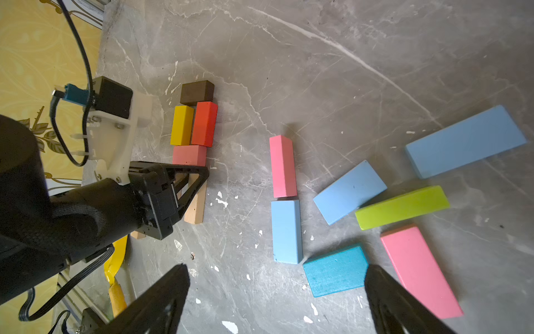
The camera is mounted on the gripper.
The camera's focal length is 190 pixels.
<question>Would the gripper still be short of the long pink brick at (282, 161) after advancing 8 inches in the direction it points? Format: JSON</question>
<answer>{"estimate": false}</answer>
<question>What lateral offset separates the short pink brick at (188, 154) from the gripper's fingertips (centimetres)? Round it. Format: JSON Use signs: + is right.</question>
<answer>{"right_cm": -13}</answer>
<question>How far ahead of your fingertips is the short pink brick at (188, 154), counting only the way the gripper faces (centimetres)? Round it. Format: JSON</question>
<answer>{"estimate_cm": 20}</answer>
